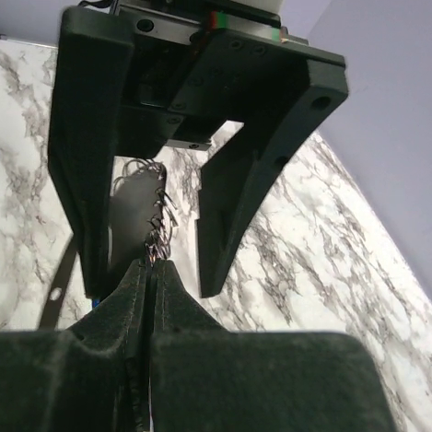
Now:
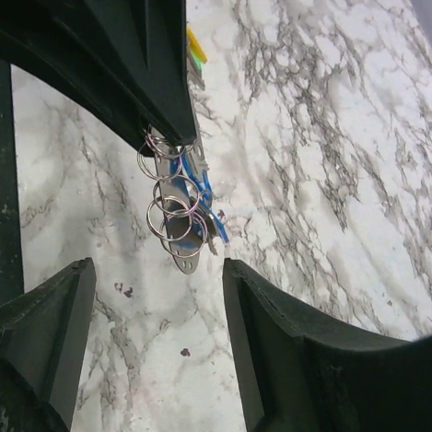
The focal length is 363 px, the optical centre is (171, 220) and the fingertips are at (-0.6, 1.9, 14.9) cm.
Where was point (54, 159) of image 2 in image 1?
[9, 283]
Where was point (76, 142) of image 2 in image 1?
[30, 265]
